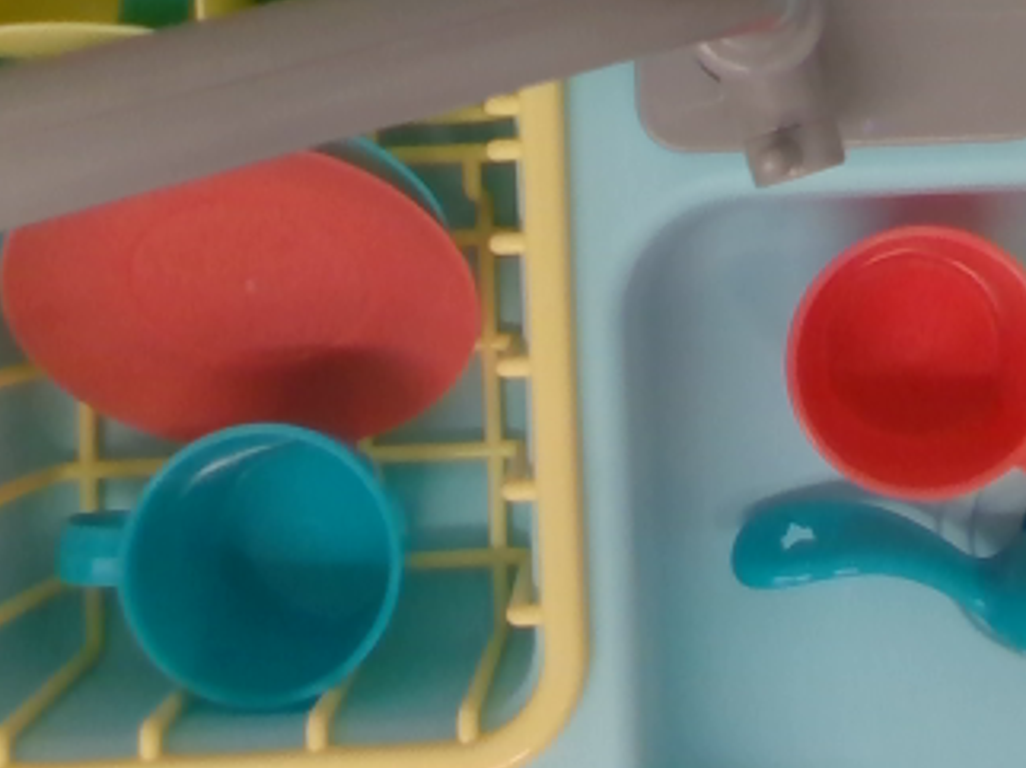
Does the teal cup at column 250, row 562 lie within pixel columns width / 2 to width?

no

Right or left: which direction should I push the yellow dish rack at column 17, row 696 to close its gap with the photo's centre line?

right

